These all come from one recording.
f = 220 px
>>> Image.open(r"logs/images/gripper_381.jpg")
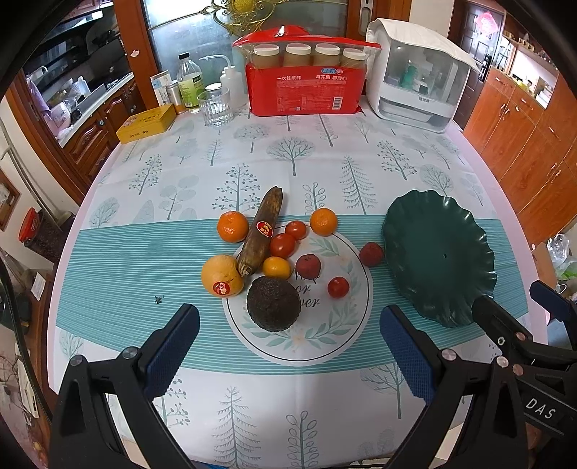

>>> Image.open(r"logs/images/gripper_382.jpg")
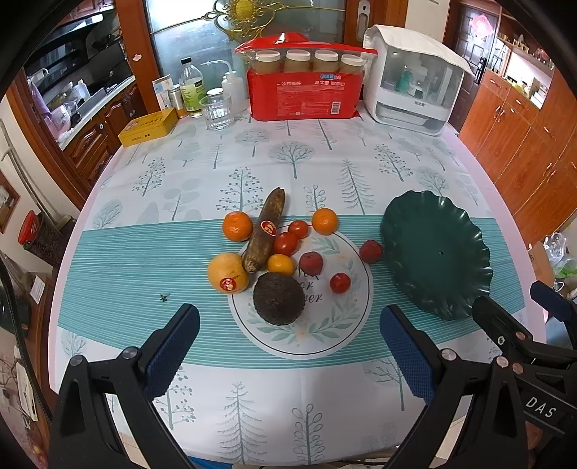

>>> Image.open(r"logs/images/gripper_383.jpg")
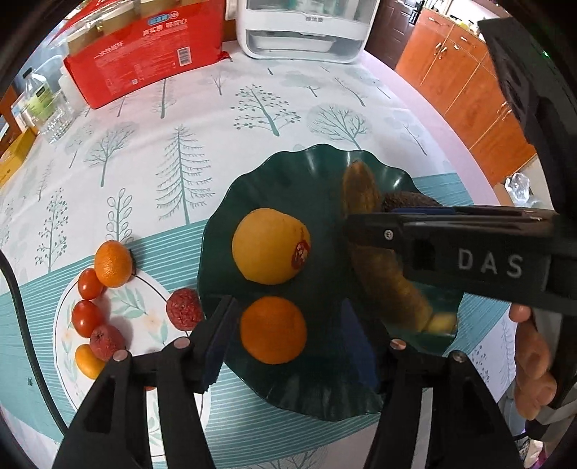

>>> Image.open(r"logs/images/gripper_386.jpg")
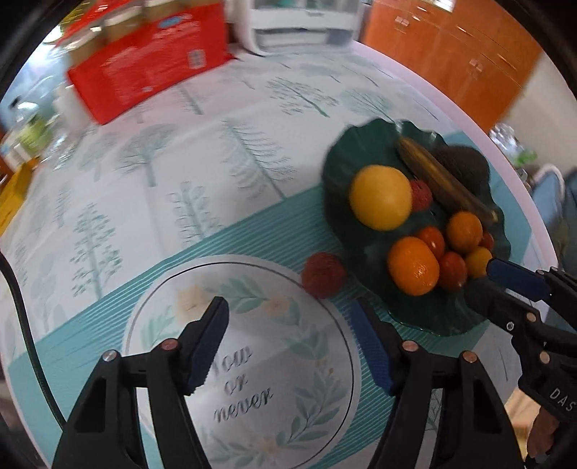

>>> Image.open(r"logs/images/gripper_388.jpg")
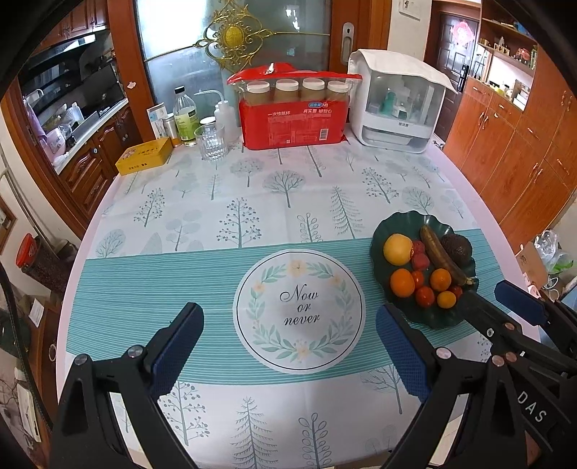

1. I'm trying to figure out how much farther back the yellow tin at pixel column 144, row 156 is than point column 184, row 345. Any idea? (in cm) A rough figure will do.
Around 44 cm
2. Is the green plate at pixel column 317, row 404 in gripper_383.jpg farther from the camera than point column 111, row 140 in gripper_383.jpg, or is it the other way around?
Point column 111, row 140 in gripper_383.jpg
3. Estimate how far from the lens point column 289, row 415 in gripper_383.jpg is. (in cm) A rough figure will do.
Around 14 cm
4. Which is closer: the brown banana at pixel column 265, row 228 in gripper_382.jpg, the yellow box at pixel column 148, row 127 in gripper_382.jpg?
The brown banana
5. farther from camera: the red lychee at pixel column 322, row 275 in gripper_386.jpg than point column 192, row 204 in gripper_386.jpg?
Nope
